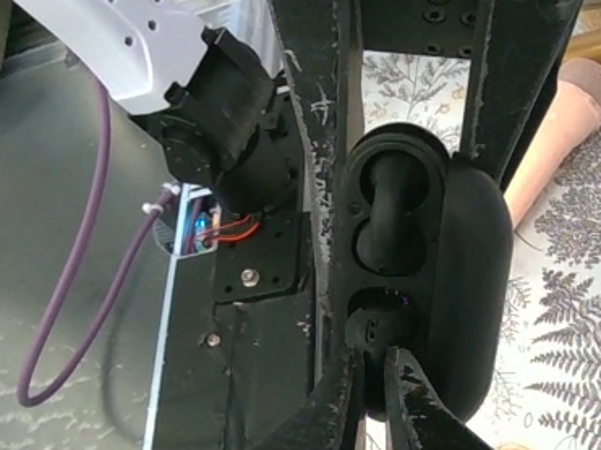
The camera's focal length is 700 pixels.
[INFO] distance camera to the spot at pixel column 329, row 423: 98 mm.
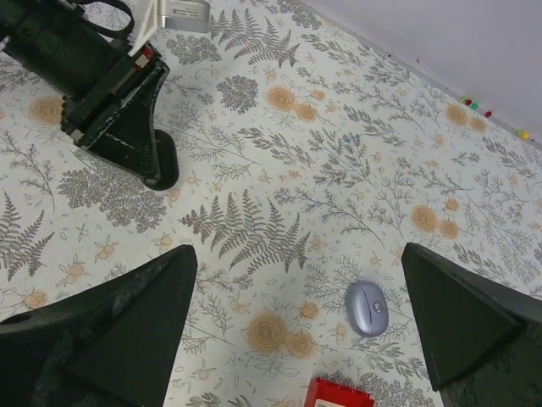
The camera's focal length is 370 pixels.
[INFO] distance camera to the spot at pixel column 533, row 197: 544 mm.
